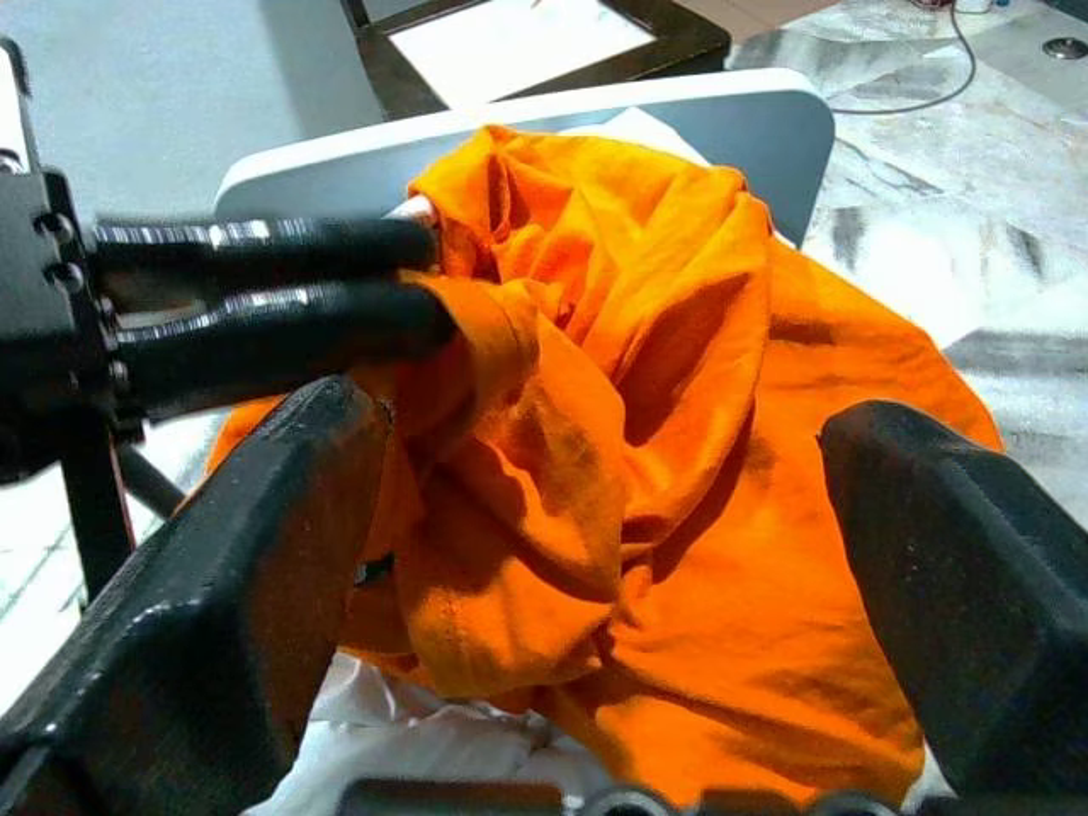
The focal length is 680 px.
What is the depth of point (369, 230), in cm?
17.3
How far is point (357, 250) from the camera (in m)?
0.169
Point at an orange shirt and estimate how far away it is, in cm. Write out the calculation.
Pixel: (680, 442)
Edges: (595, 753), (742, 178)
Size in pixels = sqrt((742 - 595)**2 + (753 - 178)**2) = 593 px
Actual size ~ 21.9 cm
Depth = focal length * actual size / size in pixels = 680 * 21.9 / 593 = 25.1 cm
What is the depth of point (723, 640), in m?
0.206
